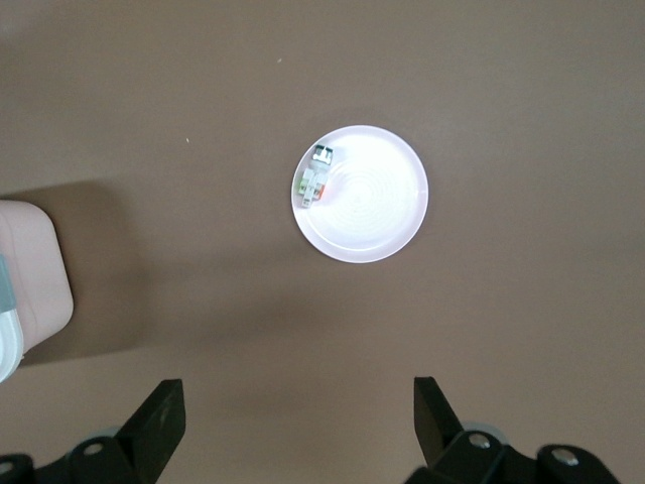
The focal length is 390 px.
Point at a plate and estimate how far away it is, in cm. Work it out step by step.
Position in the image: (370, 209)
Edge pixels: (291, 194), (428, 194)
Apparent span = 428 - 291 = 137 px
Physical span: about 18.5 cm
Depth = focal length * physical span / apparent span = 390 * 18.5 / 137 = 52.7 cm
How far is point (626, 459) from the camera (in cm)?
58.0
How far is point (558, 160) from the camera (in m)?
0.527
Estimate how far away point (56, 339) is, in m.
0.591
